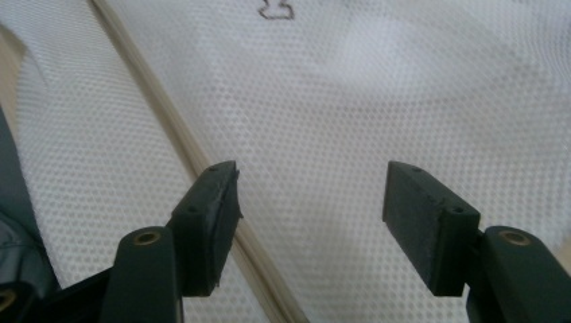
[request] camera to pixel (346, 287) longer than camera to the zipper near (167, 127)? Answer yes or no.
[reply] No.
[request] i need the depth for pixel (90, 65)
A rough figure will do.
[reply] Approx. 20 cm.
[request] From the camera's viewpoint, is pixel (280, 78) closer in than pixel (96, 259)? Answer yes or no.
[reply] No.
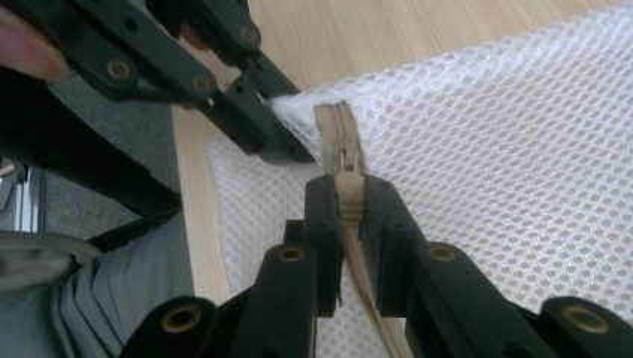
[request] camera to pixel (41, 251) longer than camera to the zipper tape near (333, 127)? Answer yes or no.
[reply] Yes.
[request] i need the depth for pixel (296, 214)
A rough figure will do.
[reply] Approx. 14 cm.
[request] From the camera's viewpoint, is pixel (514, 255) closer in than pixel (175, 78)? Answer yes or no.
[reply] No.
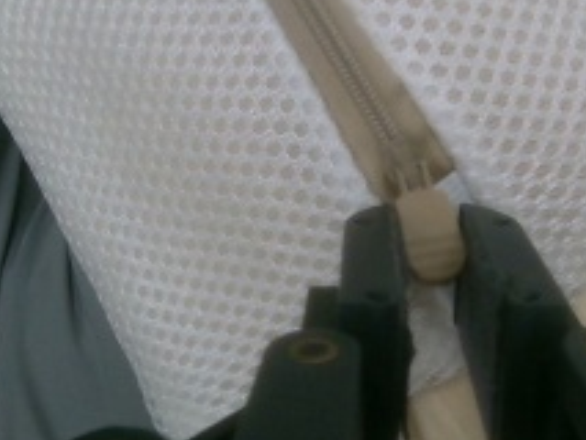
[request] camera to pixel (185, 386) longer than camera to pixel (518, 284)? Answer yes or no.
[reply] Yes.
[request] i need the depth for the beige zipper near (326, 31)
A rough figure will do.
[reply] Approx. 11 cm.
[request] From the camera's viewpoint, is pixel (485, 114) closer in than pixel (114, 70)? Answer yes or no.
[reply] Yes.
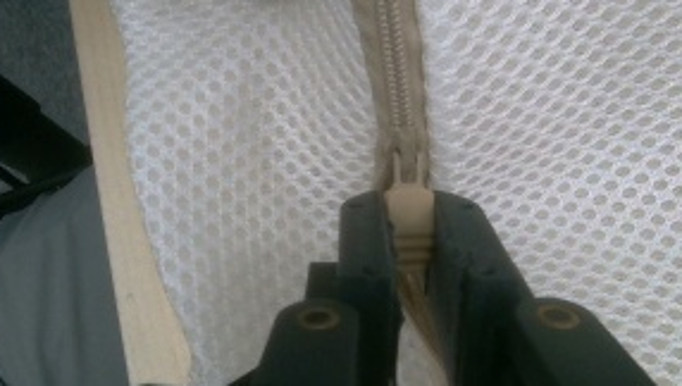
[request] camera to pixel (13, 265) longer than camera to the zipper near (394, 44)? Answer yes or no.
[reply] Yes.
[request] i need the depth for pixel (234, 218)
A rough figure will do.
[reply] Approx. 12 cm.
[request] From the camera's viewpoint, is pixel (268, 65) closer in than pixel (451, 296)? Answer yes or no.
[reply] No.
